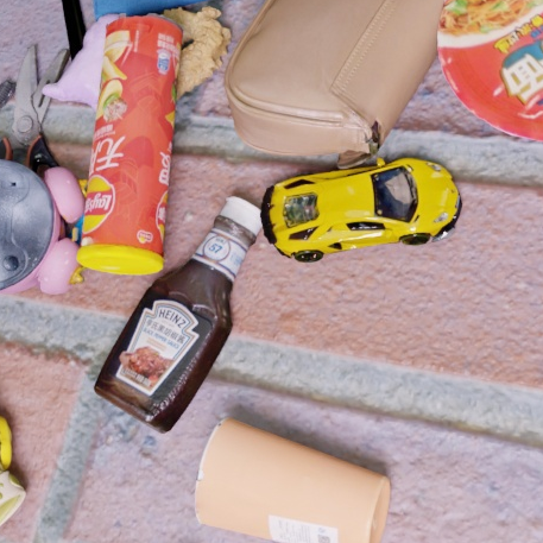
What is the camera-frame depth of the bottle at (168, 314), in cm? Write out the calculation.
Edges: (253, 204), (128, 414)
Actual size across the line of sight ~ 19.8 cm
Size in the image = sqrt((253 - 128)**2 + (414 - 204)**2) = 244 px
Focal length ~ 1090 px
Distance = focal length * actual size / size in the image = 1090 * 19.8 / 244 = 88.5 cm
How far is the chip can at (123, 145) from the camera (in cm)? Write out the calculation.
Edges: (141, 16), (118, 274)
Actual size across the line of sight ~ 21.9 cm
Size in the image = sqrt((141 - 118)**2 + (274 - 16)**2) = 259 px
Distance = focal length * actual size / size in the image = 1090 * 21.9 / 259 = 92.2 cm
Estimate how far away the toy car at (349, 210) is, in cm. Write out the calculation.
Edges: (262, 227), (460, 195)
Actual size across the line of sight ~ 15.9 cm
Size in the image = sqrt((460 - 262)**2 + (227 - 195)**2) = 201 px
Distance = focal length * actual size / size in the image = 1090 * 15.9 / 201 = 86.2 cm
